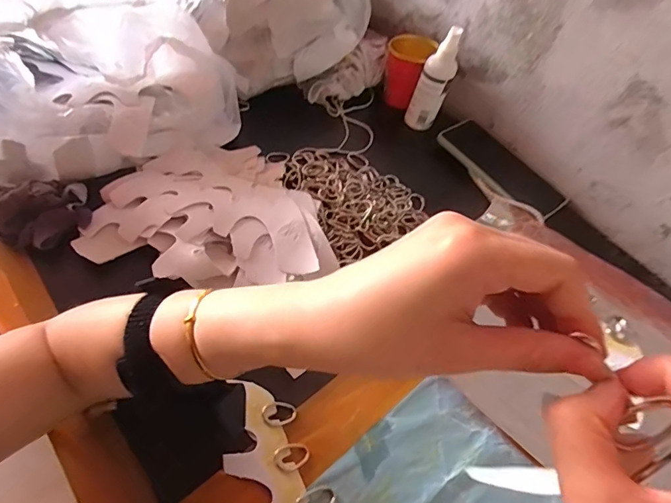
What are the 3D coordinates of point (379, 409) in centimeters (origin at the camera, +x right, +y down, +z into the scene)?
(3.7, 13.8, 40.7)

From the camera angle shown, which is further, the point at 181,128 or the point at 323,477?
the point at 181,128

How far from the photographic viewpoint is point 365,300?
0.653 feet

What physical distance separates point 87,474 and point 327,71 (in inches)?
20.50

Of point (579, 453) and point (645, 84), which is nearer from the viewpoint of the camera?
point (579, 453)

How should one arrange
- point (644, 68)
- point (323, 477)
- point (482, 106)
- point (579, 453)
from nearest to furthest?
1. point (579, 453)
2. point (323, 477)
3. point (644, 68)
4. point (482, 106)

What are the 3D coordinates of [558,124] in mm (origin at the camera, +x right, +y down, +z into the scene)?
(260, -151, 567)

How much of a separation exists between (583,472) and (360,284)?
0.108m

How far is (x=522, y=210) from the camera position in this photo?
0.549 m

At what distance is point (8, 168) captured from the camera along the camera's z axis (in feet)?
1.341

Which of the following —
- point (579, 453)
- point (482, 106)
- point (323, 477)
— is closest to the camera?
point (579, 453)

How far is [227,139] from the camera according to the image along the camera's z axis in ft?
1.763

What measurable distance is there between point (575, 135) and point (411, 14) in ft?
0.895

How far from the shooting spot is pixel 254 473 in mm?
349

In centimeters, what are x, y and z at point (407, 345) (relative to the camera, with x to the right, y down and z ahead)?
(3.0, 4.0, 19.7)

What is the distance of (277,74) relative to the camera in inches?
22.39

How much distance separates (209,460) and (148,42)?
1.488 feet

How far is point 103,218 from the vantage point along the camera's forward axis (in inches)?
17.16

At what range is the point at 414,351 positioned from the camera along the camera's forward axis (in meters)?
0.198

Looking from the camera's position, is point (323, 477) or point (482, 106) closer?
point (323, 477)

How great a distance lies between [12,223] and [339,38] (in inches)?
16.87

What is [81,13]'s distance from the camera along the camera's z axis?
1.498 feet

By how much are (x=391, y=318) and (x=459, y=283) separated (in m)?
0.031
